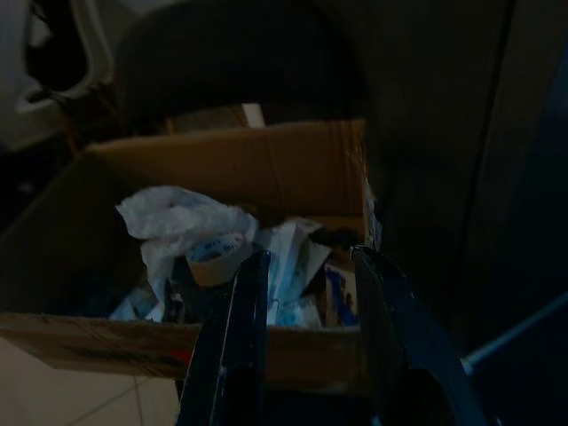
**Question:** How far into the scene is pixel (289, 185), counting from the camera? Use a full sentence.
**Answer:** Seen from the camera, pixel (289, 185) lies at a depth of 55.0 cm.

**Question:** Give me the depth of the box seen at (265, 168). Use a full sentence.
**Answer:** Along the camera's viewing axis, the box seen at (265, 168) is 53.5 cm out.

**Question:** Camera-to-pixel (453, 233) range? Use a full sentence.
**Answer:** Pixel (453, 233) sits 57.5 cm from the camera.

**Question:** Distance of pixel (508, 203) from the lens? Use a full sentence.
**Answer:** The photo places pixel (508, 203) at a depth of 44.1 cm.

